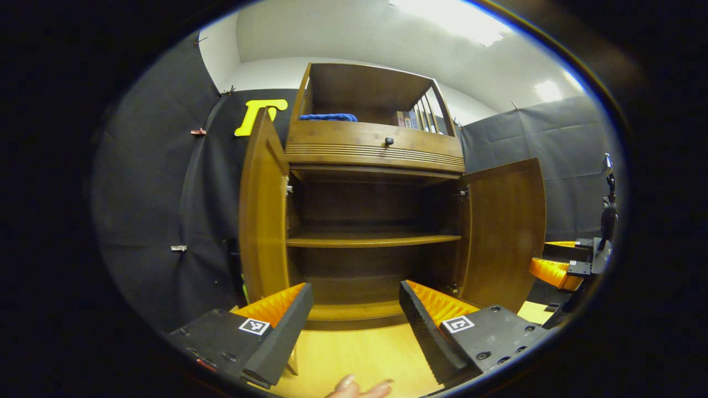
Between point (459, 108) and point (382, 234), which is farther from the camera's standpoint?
point (459, 108)

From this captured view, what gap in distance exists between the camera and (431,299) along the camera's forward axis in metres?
0.101

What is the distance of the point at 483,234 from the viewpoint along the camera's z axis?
15.75 inches

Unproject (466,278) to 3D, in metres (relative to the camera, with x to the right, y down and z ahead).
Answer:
(0.367, 0.282, 0.435)

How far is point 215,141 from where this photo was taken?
0.764 meters

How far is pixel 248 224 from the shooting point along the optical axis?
14.4cm

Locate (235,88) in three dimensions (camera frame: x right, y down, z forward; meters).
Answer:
(-0.876, -0.968, 0.845)

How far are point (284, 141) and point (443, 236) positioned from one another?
0.947 m

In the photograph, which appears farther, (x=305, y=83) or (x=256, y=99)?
(x=256, y=99)

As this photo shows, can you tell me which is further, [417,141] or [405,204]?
[405,204]

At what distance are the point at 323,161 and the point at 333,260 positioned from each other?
572mm

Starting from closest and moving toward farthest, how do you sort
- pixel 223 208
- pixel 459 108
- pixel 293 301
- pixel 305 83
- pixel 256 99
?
pixel 293 301 < pixel 305 83 < pixel 223 208 < pixel 256 99 < pixel 459 108

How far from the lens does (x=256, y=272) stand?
0.154 m

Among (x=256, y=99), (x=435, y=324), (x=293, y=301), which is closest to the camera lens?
(x=435, y=324)

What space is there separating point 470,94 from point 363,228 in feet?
8.503

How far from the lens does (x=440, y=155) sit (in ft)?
1.626

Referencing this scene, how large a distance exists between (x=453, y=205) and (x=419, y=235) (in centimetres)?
17.0

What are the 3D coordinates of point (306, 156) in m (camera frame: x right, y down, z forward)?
(-0.122, -0.140, 0.450)

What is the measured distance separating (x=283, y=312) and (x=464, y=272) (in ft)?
1.867

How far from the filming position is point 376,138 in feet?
1.579

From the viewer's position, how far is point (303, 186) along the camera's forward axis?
0.767 meters

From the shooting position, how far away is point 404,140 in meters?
0.490

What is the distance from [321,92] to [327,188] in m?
0.588
